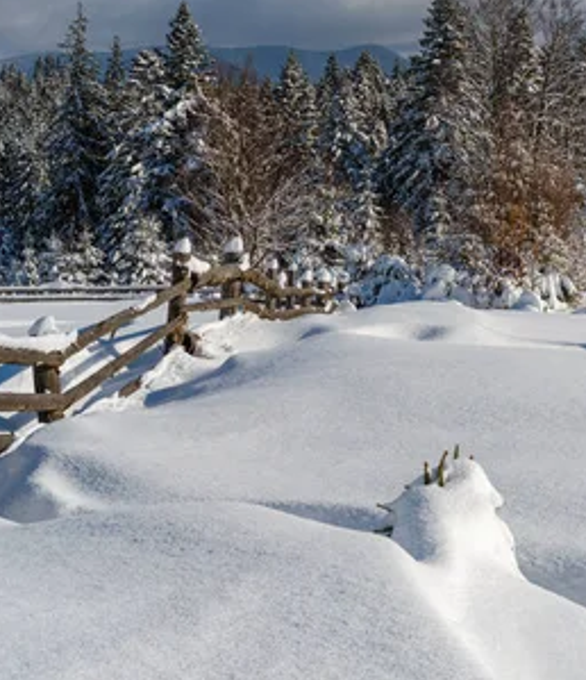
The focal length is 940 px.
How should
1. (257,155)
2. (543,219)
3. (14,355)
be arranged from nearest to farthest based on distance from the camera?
(14,355) < (543,219) < (257,155)

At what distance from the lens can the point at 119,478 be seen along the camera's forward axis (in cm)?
545

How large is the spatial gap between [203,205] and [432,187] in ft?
26.5

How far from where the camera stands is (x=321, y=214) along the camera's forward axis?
33776 mm

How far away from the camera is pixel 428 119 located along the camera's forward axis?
109ft

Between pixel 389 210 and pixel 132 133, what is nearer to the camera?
pixel 132 133

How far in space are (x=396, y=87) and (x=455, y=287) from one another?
149 ft

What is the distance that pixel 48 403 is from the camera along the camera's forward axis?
8.19 meters

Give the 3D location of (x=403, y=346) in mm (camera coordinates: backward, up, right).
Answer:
(-8355, -56, 991)

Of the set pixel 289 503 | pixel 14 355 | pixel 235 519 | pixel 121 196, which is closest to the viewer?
pixel 235 519

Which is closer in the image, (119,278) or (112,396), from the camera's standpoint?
(112,396)

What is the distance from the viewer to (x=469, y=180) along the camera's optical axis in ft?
71.3

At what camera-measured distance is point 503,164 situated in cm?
1900

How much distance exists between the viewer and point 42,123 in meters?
73.7

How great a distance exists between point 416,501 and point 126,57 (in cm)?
5144

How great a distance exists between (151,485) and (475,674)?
9.72 ft

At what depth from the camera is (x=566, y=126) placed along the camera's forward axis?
25.4 meters

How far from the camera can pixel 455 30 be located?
32.7m

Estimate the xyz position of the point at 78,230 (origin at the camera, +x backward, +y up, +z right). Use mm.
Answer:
(-43536, 5013, -9640)

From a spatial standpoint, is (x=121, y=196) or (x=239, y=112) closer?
(x=239, y=112)

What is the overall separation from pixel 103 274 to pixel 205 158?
7304mm

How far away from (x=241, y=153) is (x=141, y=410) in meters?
22.9

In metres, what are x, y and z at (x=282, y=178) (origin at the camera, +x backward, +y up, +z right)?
(-31.51, 5.46, -0.33)
